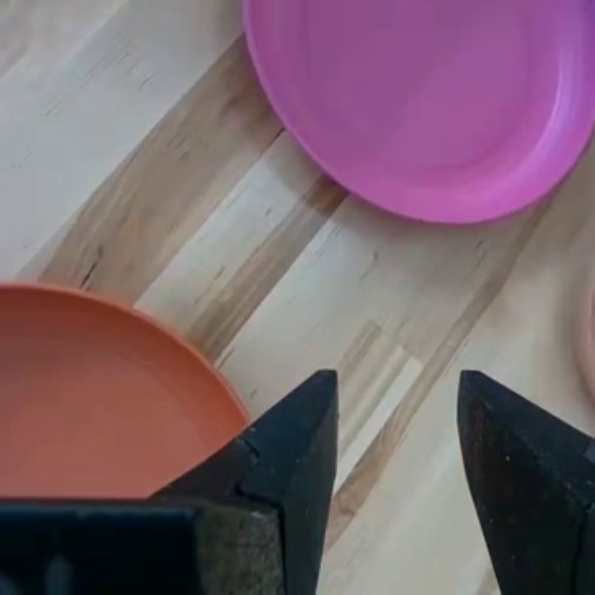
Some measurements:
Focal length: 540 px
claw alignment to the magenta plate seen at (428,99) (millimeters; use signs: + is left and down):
(-27, -60)
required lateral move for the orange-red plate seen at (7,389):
left
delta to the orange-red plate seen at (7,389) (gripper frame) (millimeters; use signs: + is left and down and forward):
(155, 53, 97)
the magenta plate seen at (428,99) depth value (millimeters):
284
